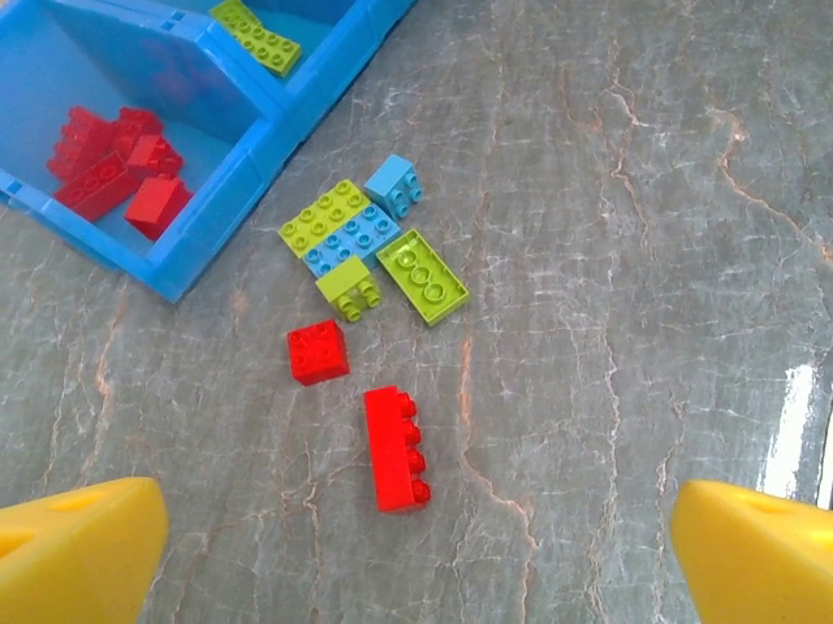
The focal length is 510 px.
Taking the small green lego at [435, 291] as the reference point, is the small red lego at [160, 200] to the right or to the left in the picture?
a. right
b. left
-> b.
Is the width of the small green lego at [435, 291] greater than 20 millimeters?
a. No
b. Yes
-> b.
